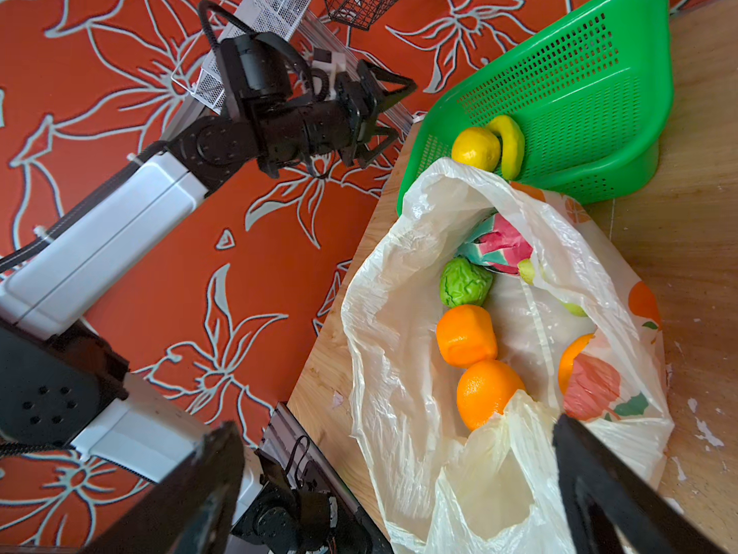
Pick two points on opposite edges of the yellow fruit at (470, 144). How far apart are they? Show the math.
Real size ≈ 7.3 cm
Endpoints: (455, 140), (500, 154)
Size in the image = √((500 - 455)² + (154 - 140)²) = 47 px
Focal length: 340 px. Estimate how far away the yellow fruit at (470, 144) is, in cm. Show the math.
Distance from the camera = focal length × real size / size in the image = 340 × 7.3 / 47 = 52.8 cm
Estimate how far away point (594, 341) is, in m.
0.27
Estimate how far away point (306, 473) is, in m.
0.57
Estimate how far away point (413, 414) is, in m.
0.34
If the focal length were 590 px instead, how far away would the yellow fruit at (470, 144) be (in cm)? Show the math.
Distance from the camera = focal length × real size / size in the image = 590 × 7.3 / 47 = 91.6 cm
